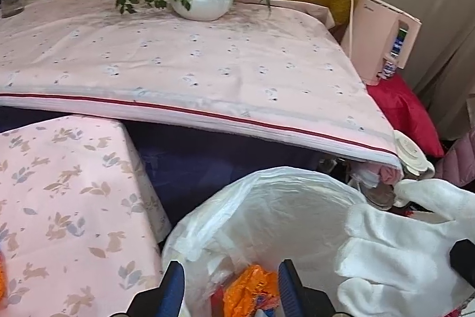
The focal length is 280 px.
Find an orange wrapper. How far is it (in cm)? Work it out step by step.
Pixel: (255, 283)
Endpoints: (231, 283), (256, 310)
Size in pixels = √((256 - 231)² + (310 - 283)²) = 37 px
Actual size ≈ 5.7 cm
Distance from the camera = focal length × actual size / size in pixels = 280 × 5.7 / 37 = 43.1 cm
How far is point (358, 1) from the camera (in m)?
0.57
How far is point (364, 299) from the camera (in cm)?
14.2
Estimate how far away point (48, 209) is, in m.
0.26
